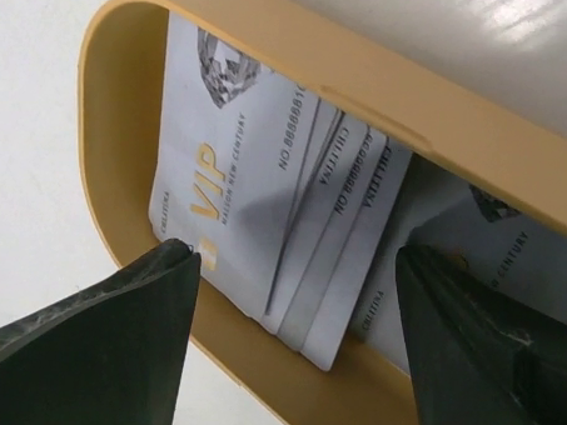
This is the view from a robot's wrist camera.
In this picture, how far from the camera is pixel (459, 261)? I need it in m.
0.142
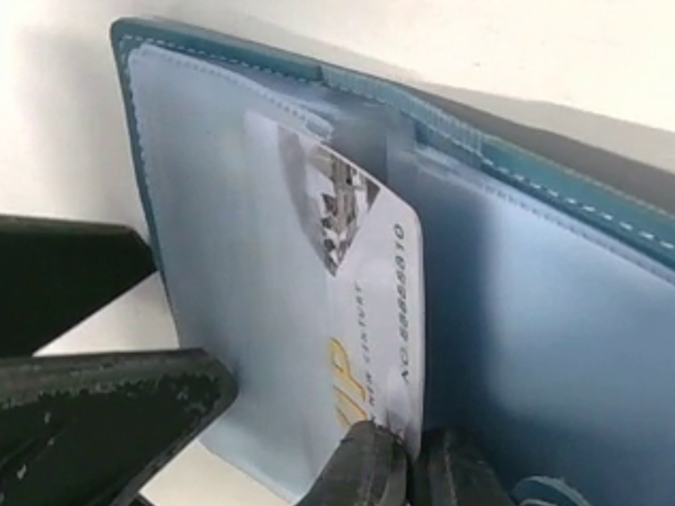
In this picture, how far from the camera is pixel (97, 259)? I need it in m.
0.230
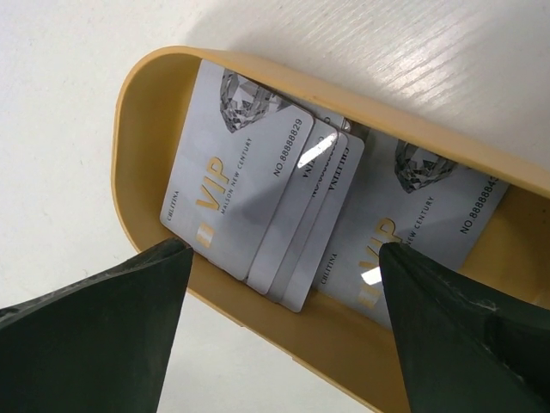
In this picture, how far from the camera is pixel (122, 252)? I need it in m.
0.256
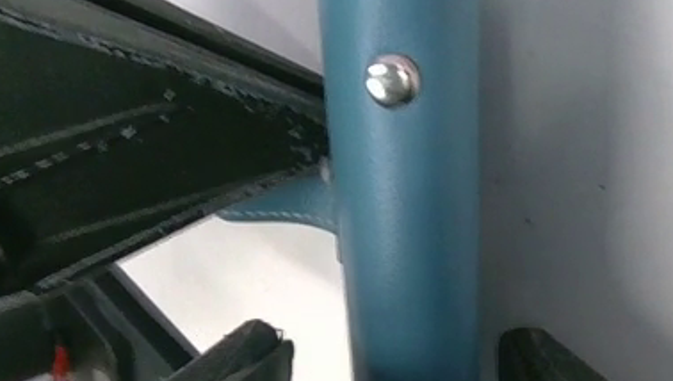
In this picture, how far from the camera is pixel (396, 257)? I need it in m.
0.104
